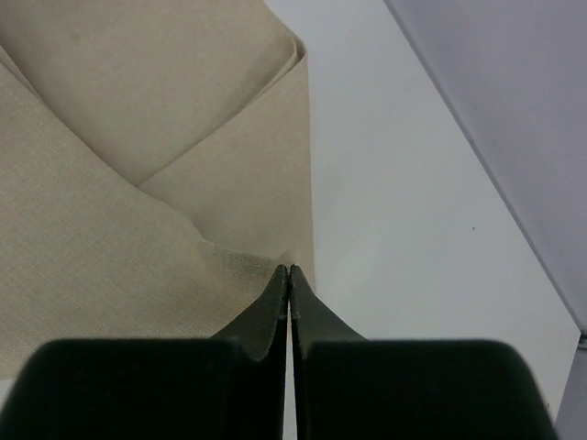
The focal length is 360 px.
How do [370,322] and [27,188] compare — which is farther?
[370,322]

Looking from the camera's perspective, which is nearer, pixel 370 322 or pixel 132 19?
pixel 132 19

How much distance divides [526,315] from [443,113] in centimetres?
28.6

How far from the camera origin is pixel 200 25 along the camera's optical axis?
0.874 feet

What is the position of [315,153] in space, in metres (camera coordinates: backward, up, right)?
(-0.310, 0.058, 0.021)

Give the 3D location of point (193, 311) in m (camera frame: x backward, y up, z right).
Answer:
(-0.232, -0.059, -0.064)

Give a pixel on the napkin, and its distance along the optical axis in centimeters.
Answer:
(138,230), 21.7 centimeters

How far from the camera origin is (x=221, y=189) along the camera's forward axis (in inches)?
10.19

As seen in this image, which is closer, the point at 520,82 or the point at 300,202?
the point at 300,202

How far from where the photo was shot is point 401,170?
366 mm

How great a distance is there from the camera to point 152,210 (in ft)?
0.734

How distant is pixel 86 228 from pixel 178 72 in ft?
0.413

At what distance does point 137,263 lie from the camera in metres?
0.215

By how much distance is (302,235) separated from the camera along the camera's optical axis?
29.3 cm

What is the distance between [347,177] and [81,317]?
23.1cm

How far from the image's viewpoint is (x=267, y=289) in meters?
0.115

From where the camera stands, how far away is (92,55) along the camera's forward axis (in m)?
0.226

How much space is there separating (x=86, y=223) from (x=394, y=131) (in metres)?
0.291
